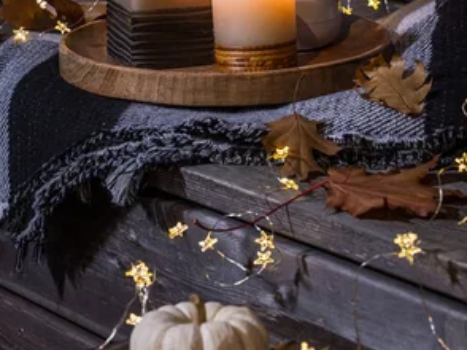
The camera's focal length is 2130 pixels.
How long does the round wooden tray measure from end to end?
A. 0.3 m
B. 0.6 m
A
